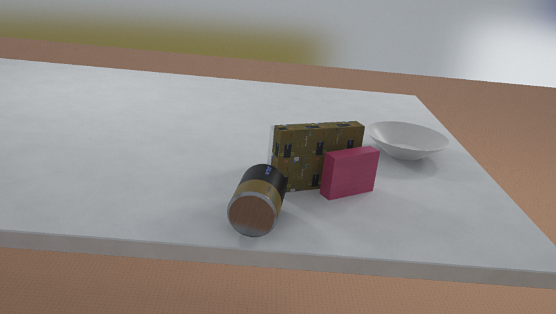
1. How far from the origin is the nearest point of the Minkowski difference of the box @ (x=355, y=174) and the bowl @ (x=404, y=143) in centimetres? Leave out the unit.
12
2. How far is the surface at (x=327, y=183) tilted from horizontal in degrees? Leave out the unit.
90
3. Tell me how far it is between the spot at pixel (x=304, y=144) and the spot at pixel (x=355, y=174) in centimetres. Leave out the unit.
11
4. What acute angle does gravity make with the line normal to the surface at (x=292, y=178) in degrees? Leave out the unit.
90
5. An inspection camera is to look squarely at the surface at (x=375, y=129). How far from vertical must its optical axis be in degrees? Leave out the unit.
43
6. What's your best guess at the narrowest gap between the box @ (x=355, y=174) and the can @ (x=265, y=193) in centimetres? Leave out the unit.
9
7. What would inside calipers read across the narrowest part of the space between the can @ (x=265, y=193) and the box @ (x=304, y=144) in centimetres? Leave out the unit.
4
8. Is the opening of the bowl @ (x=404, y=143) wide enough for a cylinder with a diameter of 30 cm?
no
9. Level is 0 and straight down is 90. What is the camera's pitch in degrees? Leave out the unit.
23
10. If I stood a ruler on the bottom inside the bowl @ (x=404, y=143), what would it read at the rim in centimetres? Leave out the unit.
4
